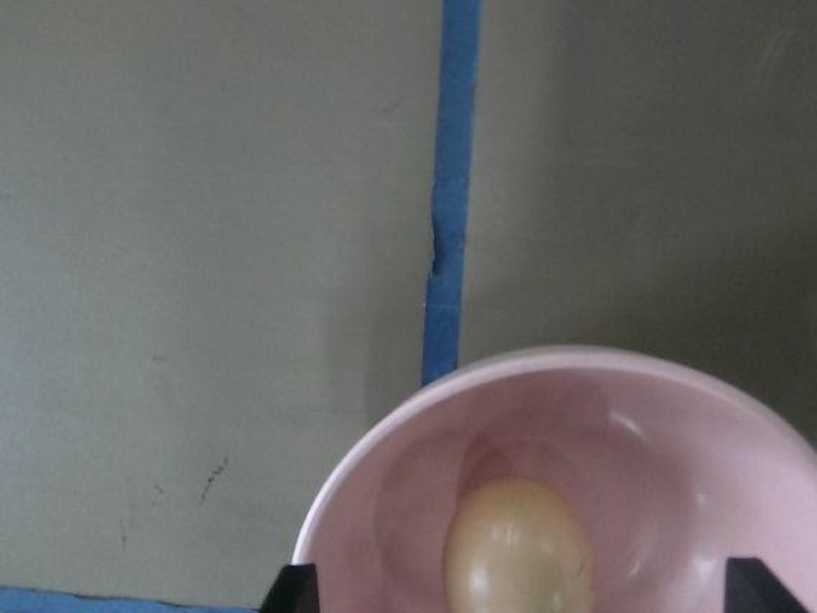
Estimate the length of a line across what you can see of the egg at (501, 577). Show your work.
True span ≈ 4.2 cm
Endpoints: (443, 577), (593, 577)
Span in the image = 593 - 443 = 150 px
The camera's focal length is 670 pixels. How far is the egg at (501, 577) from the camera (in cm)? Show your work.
Depth = focal length * true span / span in the image = 670 * 4.2 / 150 = 18.8 cm
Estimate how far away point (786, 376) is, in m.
0.20
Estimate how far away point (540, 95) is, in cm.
17.9
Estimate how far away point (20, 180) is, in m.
0.19
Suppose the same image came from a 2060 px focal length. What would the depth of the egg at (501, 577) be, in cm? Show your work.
Depth = focal length * true span / span in the image = 2060 * 4.2 / 150 = 57.7 cm
